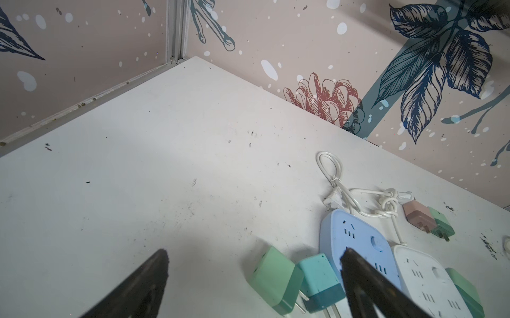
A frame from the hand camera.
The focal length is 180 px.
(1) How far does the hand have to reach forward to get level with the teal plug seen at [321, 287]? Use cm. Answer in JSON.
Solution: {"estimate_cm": 4.8}
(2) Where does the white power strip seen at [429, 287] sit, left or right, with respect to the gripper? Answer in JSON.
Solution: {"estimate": "right"}
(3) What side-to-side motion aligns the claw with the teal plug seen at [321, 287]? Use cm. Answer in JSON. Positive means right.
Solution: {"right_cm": 7.3}
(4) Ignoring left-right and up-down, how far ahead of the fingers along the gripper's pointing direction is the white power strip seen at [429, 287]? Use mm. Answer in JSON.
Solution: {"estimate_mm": 72}
